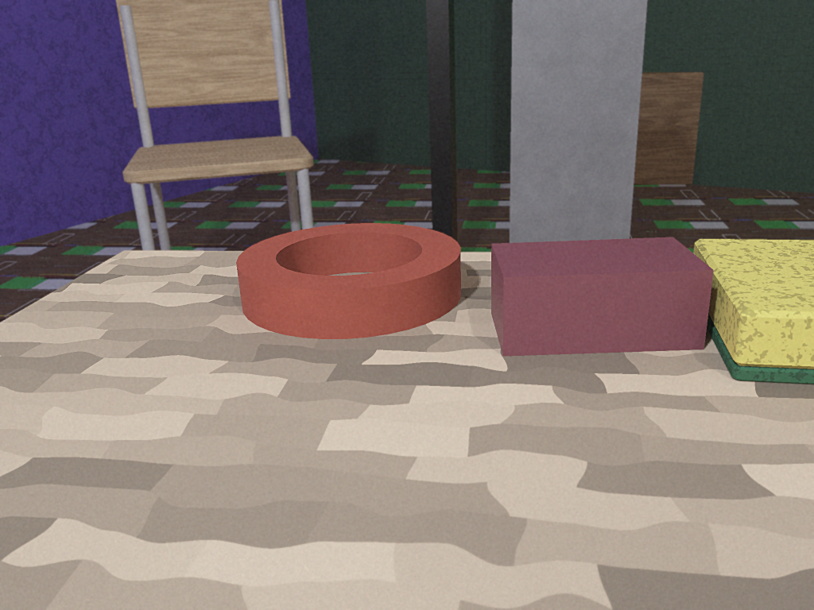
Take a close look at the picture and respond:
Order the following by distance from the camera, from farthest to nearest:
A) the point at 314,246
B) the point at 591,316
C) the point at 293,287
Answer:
1. the point at 314,246
2. the point at 293,287
3. the point at 591,316

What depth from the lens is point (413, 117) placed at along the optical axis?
3995 mm

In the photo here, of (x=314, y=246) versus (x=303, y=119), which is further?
(x=303, y=119)

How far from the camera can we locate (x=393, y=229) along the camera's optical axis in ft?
1.36

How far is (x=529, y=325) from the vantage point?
0.30 m

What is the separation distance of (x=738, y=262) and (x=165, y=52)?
6.243ft

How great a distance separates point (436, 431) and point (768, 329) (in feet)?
0.42

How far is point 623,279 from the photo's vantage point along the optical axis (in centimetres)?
29.4

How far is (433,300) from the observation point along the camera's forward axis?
0.34 metres

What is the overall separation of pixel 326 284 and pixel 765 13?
10.782ft

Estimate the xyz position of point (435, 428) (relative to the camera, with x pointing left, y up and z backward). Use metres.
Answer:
(-0.010, -0.044, -0.254)

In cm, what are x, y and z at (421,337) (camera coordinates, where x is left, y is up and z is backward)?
(-0.7, -1.5, -32.9)

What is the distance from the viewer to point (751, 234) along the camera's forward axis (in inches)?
101.18

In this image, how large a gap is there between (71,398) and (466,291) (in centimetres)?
19.6

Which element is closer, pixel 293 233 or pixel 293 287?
pixel 293 287

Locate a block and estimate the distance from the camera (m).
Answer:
(598, 296), 0.297 m

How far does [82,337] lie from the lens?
34.4 centimetres

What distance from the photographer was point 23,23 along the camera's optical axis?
276.5cm
